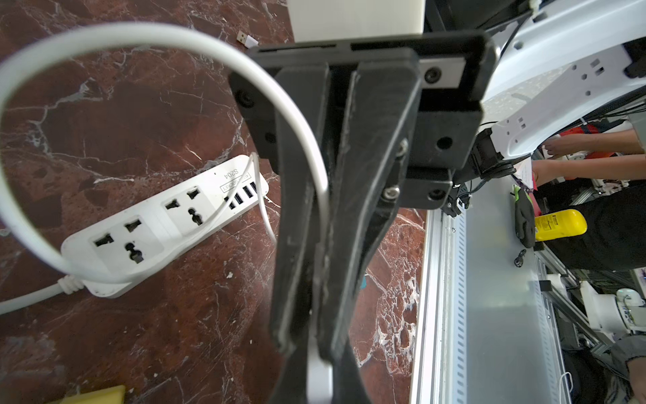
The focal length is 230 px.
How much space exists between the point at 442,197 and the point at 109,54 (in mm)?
331

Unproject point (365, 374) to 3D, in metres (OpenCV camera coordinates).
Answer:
(0.055, 0.203, 0.282)

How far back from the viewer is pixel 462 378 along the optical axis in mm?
370

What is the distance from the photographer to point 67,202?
0.183 metres

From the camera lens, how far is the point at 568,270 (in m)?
0.767

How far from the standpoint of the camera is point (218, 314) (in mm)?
216

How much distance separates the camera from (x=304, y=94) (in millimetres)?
74

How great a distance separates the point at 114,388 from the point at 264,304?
0.397 ft

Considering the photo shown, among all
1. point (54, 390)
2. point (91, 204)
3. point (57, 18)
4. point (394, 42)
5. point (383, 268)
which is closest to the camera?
point (394, 42)

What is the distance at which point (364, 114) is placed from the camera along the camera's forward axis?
0.216 ft

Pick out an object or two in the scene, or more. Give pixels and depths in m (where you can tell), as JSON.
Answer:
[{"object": "white charging cable", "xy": [140, 34]}, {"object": "white power strip", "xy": [157, 224], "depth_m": 0.186}]

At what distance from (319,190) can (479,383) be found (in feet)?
1.706

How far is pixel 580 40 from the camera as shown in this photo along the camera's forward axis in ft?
0.556

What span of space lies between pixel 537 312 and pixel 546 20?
71.6cm

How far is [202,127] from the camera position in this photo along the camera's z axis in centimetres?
26.1

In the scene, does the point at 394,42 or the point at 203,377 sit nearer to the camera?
the point at 394,42

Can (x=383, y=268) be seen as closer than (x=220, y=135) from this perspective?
No

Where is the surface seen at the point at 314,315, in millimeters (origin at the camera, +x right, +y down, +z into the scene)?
(-2, 29, 61)
